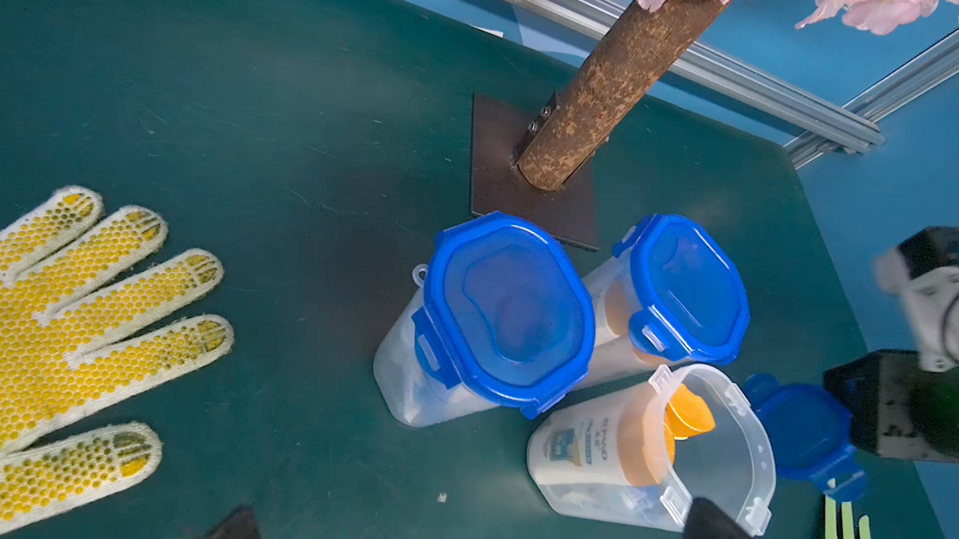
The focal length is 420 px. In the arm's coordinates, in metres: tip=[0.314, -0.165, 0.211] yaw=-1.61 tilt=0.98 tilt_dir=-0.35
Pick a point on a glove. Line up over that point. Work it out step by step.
Glove: at (3, 370)
Spot straight below the gripper: (332, 498)
Error right in the image ≈ -0.171 m
Error up in the image ≈ 0.057 m
Image right, in the arm's axes = (cos(yaw), sin(yaw)) = (cos(-1.61), sin(-1.61)) = (-0.039, -0.999)
Image up, in the arm's axes = (-sin(yaw), cos(yaw)) = (0.999, -0.039)
Move = error right * image right + error up * image up = -0.171 * (-0.039, -0.999) + 0.057 * (0.999, -0.039) = (0.064, 0.169) m
New position = tip + move = (0.314, -0.165) + (0.064, 0.169) = (0.378, 0.004) m
Distance to move = sqrt(0.064^2 + 0.169^2) = 0.181 m
Lined up to begin with (within 0.02 m)? 0.181 >= 0.02, so no
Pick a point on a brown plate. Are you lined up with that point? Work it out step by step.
Brown plate: at (502, 187)
Spot straight below the gripper: (332, 498)
Error right in the image ≈ 0.121 m
Error up in the image ≈ 0.243 m
Image right, in the arm's axes = (cos(yaw), sin(yaw)) = (cos(-1.61), sin(-1.61)) = (-0.039, -0.999)
Image up, in the arm's axes = (-sin(yaw), cos(yaw)) = (0.999, -0.039)
Move = error right * image right + error up * image up = 0.121 * (-0.039, -0.999) + 0.243 * (0.999, -0.039) = (0.238, -0.130) m
New position = tip + move = (0.314, -0.165) + (0.238, -0.130) = (0.552, -0.295) m
Distance to move = sqrt(0.238^2 + (-0.130)^2) = 0.271 m
Lined up (within 0.02 m)? 0.271 >= 0.02, so no
